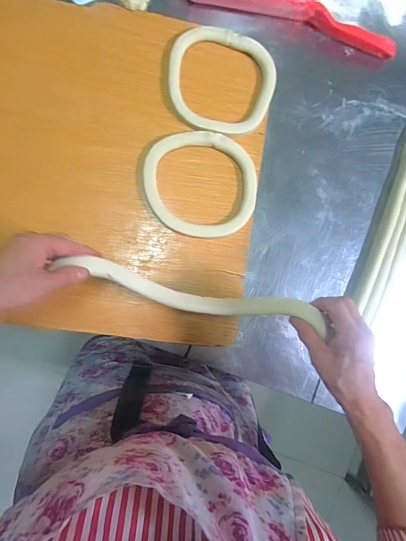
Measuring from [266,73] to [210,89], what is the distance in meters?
0.096

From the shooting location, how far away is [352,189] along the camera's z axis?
0.552m

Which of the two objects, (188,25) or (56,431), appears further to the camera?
(188,25)

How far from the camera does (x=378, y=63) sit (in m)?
0.567

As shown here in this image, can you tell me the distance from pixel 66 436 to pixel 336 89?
26.84 inches

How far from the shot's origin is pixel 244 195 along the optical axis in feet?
1.686

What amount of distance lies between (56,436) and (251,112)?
0.553m

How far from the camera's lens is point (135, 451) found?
0.209m

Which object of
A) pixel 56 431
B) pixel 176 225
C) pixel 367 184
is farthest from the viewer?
pixel 367 184

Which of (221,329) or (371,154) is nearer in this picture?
(221,329)

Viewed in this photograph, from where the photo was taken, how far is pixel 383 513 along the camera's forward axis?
1.074 ft

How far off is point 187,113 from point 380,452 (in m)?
0.524

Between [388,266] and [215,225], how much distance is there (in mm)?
308

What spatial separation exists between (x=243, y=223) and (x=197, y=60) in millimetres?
278

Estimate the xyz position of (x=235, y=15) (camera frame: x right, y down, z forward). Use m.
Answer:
(0.055, -0.433, 0.534)

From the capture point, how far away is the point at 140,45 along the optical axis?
0.496 meters

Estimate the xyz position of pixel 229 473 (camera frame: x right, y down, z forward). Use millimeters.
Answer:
(19, 144, 223)

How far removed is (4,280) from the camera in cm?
28.3

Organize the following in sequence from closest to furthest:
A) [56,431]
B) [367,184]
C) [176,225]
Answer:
[56,431], [176,225], [367,184]

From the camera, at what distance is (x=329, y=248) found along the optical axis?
54.5 cm

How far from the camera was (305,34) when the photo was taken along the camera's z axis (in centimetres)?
55.1

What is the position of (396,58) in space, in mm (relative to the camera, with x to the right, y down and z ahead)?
(354, -388, 574)
